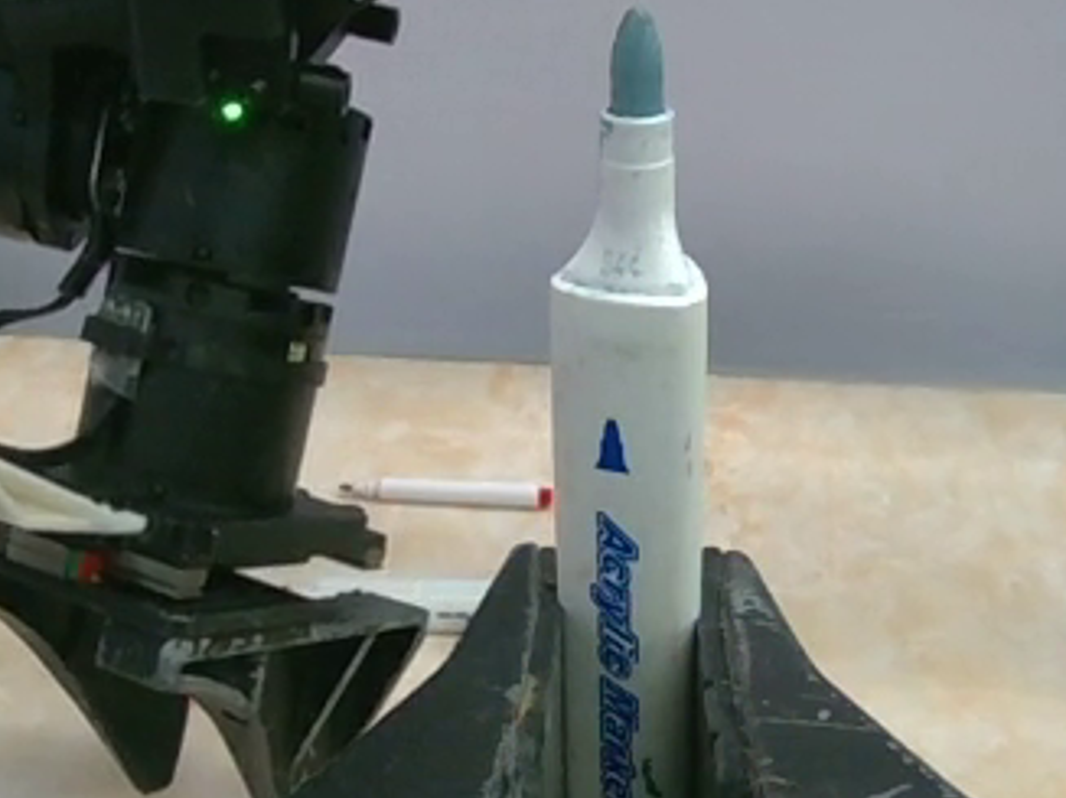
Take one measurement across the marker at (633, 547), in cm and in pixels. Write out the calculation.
True size ≈ 1.2 cm
Edge pixels: (559, 547), (699, 547)
Size in the image = 699 - 559 = 140 px
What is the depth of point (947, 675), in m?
0.496
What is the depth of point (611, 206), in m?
0.108
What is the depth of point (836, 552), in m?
0.558
